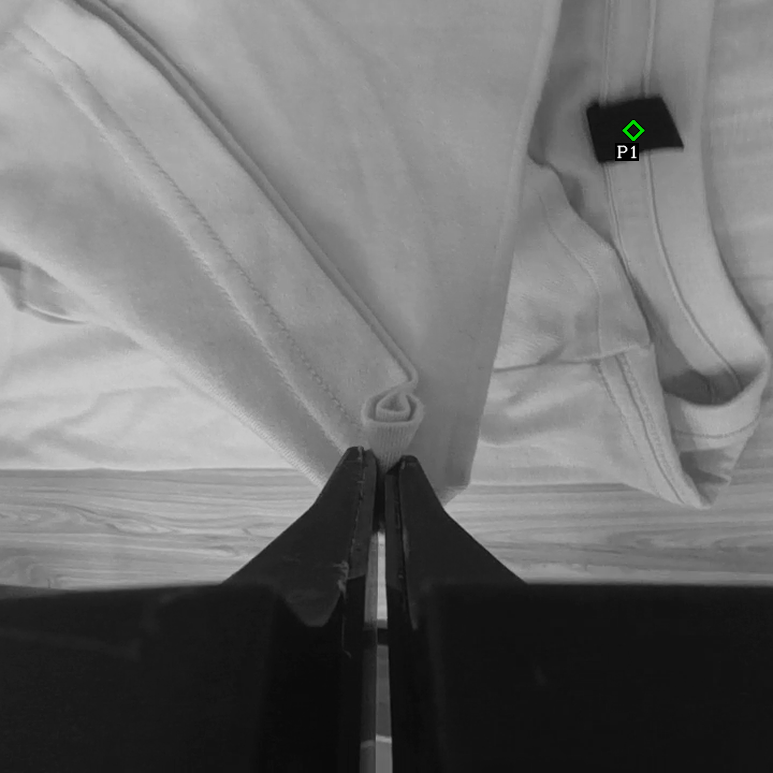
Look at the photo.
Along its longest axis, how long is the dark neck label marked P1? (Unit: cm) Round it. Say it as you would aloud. two centimetres
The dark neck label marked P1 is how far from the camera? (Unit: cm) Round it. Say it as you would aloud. sixteen centimetres
